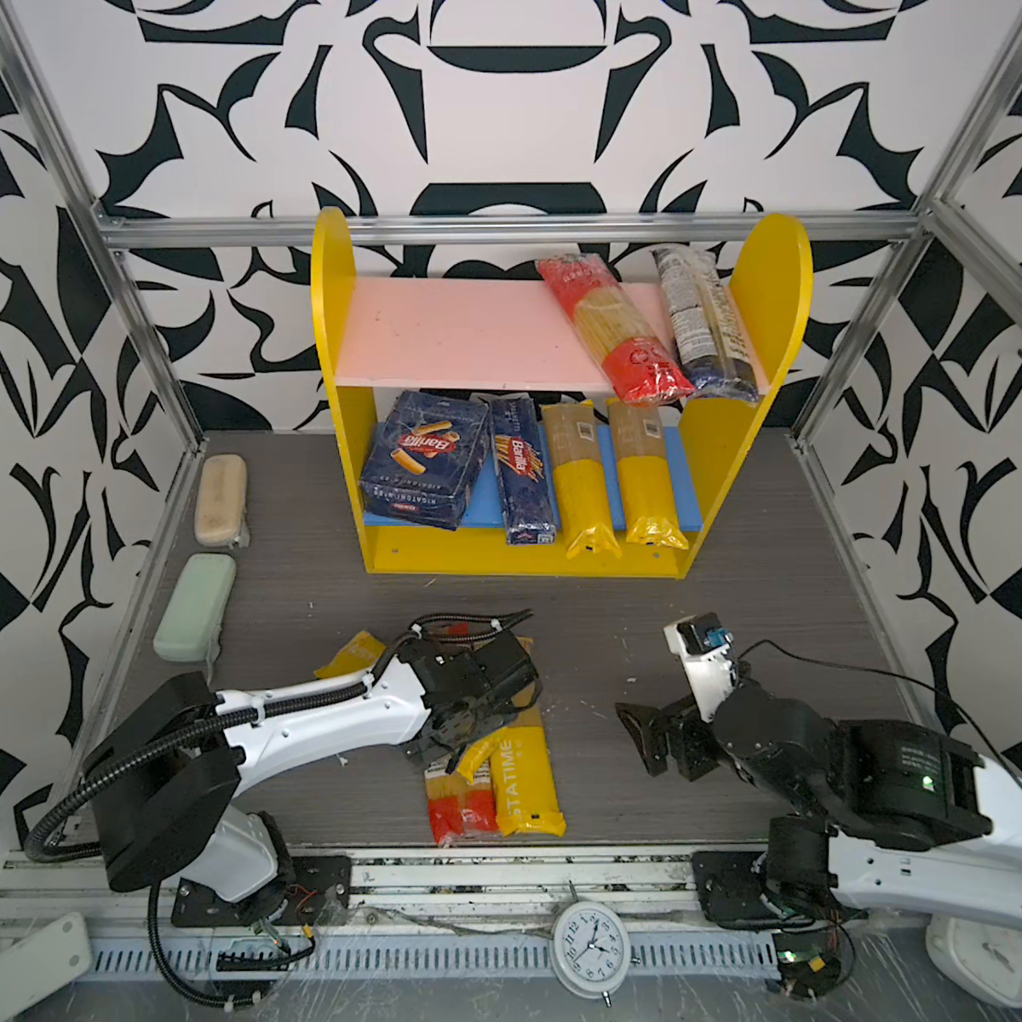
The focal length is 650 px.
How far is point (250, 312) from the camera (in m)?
1.072
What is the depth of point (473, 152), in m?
0.884
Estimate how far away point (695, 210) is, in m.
0.949
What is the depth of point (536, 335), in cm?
76.9
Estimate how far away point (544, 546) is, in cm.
88.2
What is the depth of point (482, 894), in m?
0.758
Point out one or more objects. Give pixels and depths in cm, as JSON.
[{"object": "plain yellow spaghetti bag", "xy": [569, 427], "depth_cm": 100.7}, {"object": "yellow spaghetti bag with barcode", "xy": [648, 478], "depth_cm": 94.9}, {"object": "blue Barilla spaghetti bag", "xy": [526, 486], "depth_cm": 91.6}, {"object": "blue Barilla pasta box", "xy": [421, 447], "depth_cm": 92.6}, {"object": "white slotted cable duct", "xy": [657, 955], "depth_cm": 71.4}, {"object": "beige zipper case", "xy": [221, 504], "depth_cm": 107.8}]
